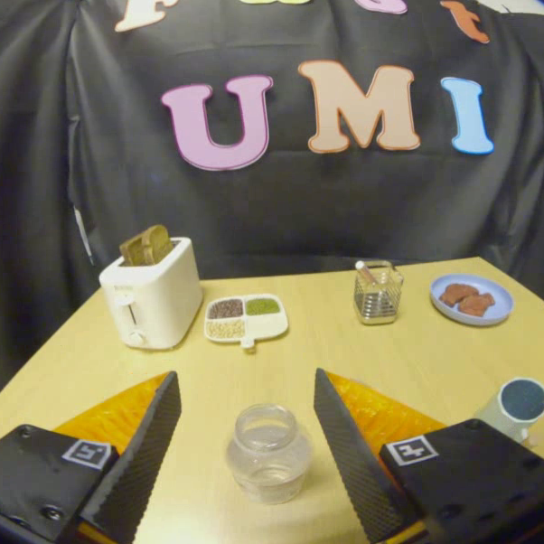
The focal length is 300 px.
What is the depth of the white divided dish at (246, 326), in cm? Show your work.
True size ≈ 15.1 cm
Opposite edges: (204, 324), (286, 318)
Apparent size = √((286 − 204)² + (324 − 318)²) = 82 px
Depth = focal length × true size / apparent size = 300 × 15.1 / 82 = 55.2 cm
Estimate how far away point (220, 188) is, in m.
0.76
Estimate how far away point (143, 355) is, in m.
0.45
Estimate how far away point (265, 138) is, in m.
0.70
